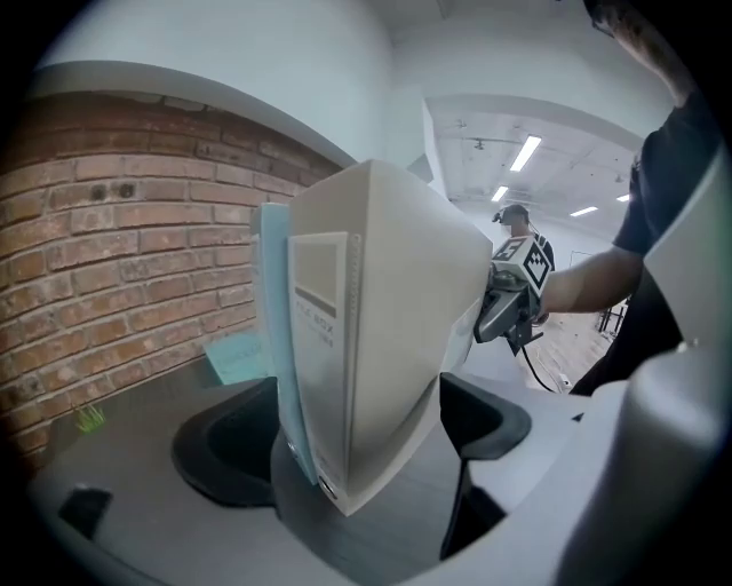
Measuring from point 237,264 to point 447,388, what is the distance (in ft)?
1.847

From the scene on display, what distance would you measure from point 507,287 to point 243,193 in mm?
653

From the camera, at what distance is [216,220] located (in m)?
0.362

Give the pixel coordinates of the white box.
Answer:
[379, 343]

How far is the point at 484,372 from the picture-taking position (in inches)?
12.38

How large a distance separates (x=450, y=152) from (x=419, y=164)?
2.977 m

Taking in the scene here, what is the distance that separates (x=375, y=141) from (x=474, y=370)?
3.452ft

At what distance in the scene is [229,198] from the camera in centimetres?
37.4

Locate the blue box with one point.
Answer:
(271,343)

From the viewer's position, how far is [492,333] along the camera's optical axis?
171 millimetres

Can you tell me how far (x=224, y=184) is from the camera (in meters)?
0.352

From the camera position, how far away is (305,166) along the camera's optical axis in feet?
1.874

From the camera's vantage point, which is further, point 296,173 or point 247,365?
point 296,173

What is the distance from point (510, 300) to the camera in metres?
0.179

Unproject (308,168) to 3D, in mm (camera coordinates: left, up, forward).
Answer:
(209, 494, 583)

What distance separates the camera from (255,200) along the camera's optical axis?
44.6 cm

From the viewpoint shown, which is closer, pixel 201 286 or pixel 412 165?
pixel 201 286

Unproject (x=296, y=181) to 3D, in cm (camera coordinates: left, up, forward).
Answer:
(24.0, 41.8, 55.7)

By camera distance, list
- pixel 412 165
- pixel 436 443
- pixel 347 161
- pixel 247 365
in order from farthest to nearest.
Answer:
pixel 412 165 > pixel 347 161 > pixel 247 365 > pixel 436 443
